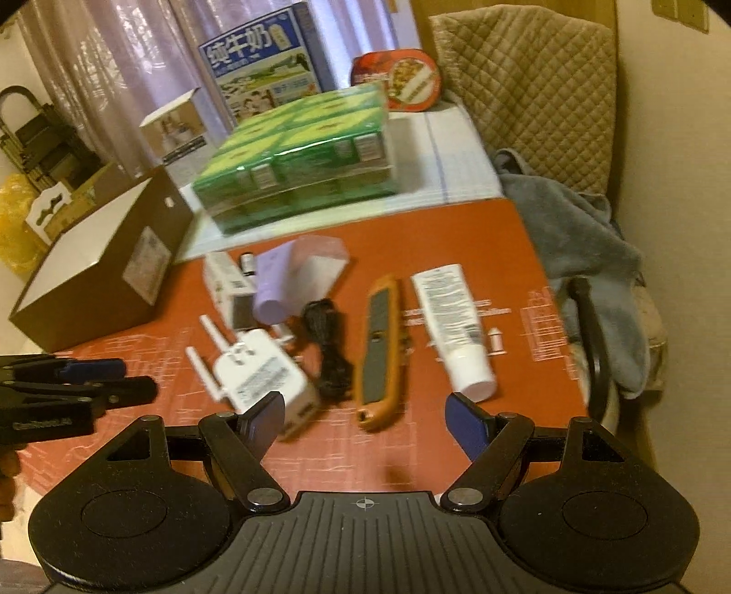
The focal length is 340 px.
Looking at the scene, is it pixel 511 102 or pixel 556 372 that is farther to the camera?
pixel 511 102

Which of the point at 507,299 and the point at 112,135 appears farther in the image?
the point at 112,135

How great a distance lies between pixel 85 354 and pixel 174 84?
1553 millimetres

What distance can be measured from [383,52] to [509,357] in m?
0.613

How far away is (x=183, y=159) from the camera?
61.6 cm

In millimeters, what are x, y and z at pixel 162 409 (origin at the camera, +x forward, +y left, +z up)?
(305, 214, -99)

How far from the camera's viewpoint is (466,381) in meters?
0.222

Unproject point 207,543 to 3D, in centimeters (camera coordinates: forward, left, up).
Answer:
(4.2, 2.5, -3.7)

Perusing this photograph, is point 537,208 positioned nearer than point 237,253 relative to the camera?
No

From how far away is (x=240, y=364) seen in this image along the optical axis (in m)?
0.271

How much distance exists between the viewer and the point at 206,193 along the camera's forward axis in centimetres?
40.7

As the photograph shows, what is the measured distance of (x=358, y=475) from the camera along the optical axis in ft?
0.738

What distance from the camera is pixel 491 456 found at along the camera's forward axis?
71 mm

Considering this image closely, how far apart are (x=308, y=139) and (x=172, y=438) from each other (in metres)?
0.383

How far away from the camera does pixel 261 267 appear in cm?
32.3

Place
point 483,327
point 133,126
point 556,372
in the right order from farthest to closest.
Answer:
1. point 133,126
2. point 483,327
3. point 556,372

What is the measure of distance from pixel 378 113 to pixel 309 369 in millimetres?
314

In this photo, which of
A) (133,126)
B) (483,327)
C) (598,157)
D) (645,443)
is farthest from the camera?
(133,126)

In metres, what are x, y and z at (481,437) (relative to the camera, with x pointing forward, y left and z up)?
(0.094, -0.035, -0.036)

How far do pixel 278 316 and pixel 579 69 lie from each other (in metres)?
0.782

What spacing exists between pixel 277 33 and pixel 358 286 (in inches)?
21.41

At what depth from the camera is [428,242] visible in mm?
350

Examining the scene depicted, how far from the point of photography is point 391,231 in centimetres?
37.8
